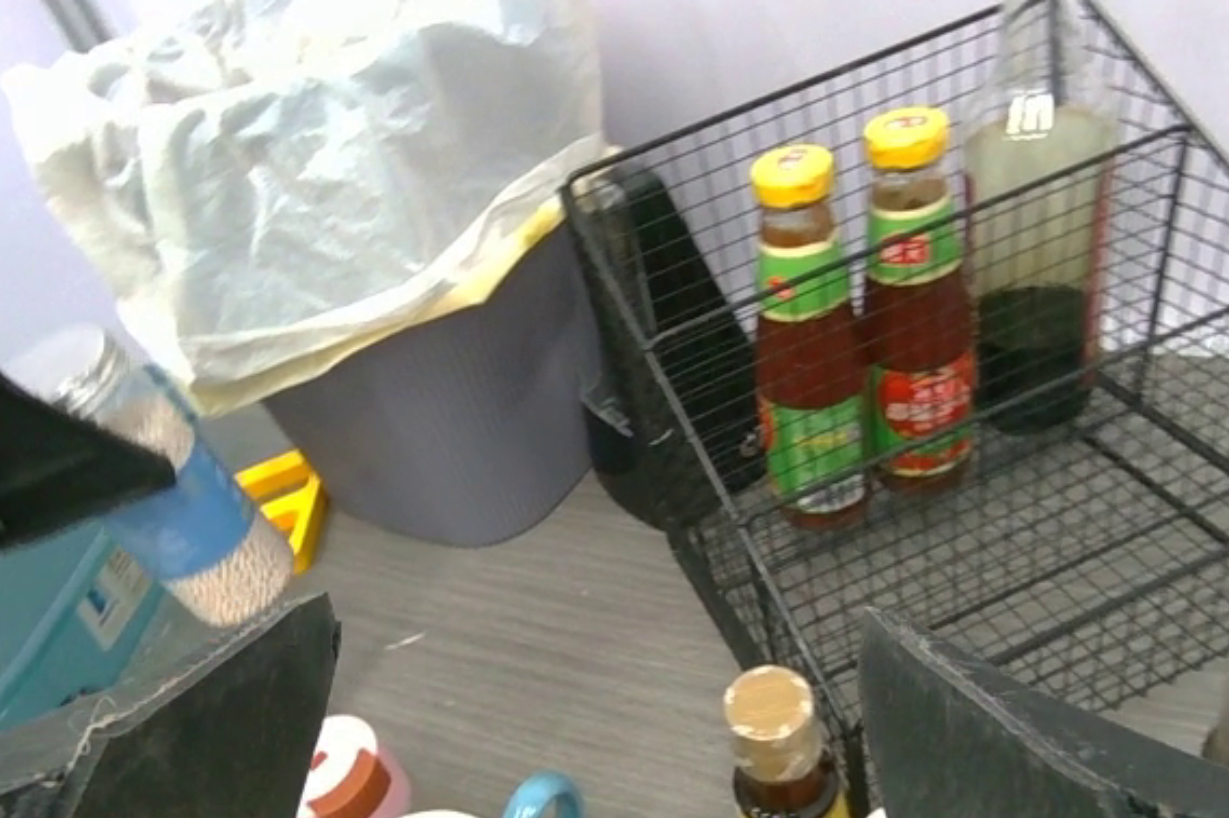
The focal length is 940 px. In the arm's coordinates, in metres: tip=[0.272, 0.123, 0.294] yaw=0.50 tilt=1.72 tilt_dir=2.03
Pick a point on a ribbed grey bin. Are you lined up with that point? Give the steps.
Ribbed grey bin: at (435, 430)
Going straight down, the gripper lands: below the picture
Error right in the picture ≈ -0.146 m
Error up in the picture ≈ 0.334 m
Picture right, in the arm's axes = (cos(yaw), sin(yaw)) = (cos(0.50), sin(0.50)) = (0.878, 0.479)
Picture up, in the arm's axes = (-sin(yaw), cos(yaw)) = (-0.479, 0.878)
Move = error right × picture right + error up × picture up = -0.146 × (0.878, 0.479) + 0.334 × (-0.479, 0.878) = (-0.288, 0.223) m
Goal = tip + move = (0.272, 0.123) + (-0.288, 0.223) = (-0.016, 0.346) m
Distance to move = √((-0.288)² + 0.223²) = 0.364 m
Lined up (within 0.02 m)? 0.364 ≥ 0.02, so no
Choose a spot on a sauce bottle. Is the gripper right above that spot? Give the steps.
Sauce bottle: at (811, 361)
Going straight down, the gripper lands: below the picture
Error right in the picture ≈ 0.062 m
Error up in the picture ≈ 0.259 m
Picture right, in the arm's axes = (cos(yaw), sin(yaw)) = (cos(0.50), sin(0.50)) = (0.878, 0.479)
Picture up, in the arm's axes = (-sin(yaw), cos(yaw)) = (-0.479, 0.878)
Move = error right × picture right + error up × picture up = 0.062 × (0.878, 0.479) + 0.259 × (-0.479, 0.878) = (-0.070, 0.257) m
Goal = tip + move = (0.272, 0.123) + (-0.070, 0.257) = (0.202, 0.380) m
Distance to move = √((-0.070)² + 0.257²) = 0.266 m
Lined up (within 0.02 m)? 0.266 ≥ 0.02, so no
